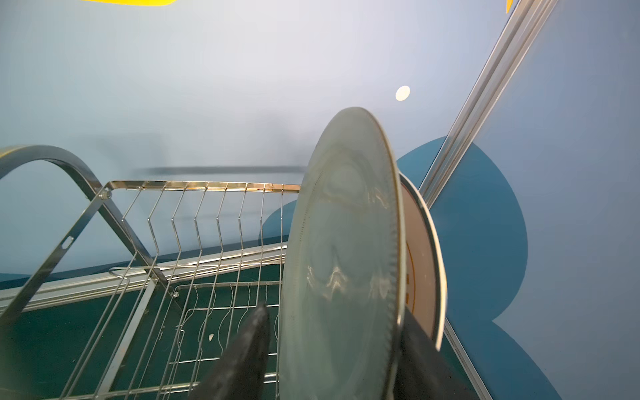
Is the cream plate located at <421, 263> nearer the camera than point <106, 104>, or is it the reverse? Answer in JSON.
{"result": "cream plate located at <421, 263>"}
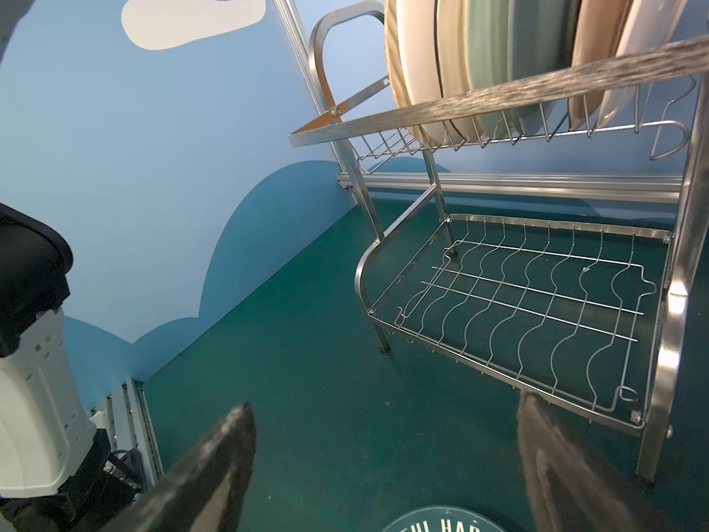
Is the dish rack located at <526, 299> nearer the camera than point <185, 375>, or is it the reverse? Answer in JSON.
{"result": "dish rack located at <526, 299>"}
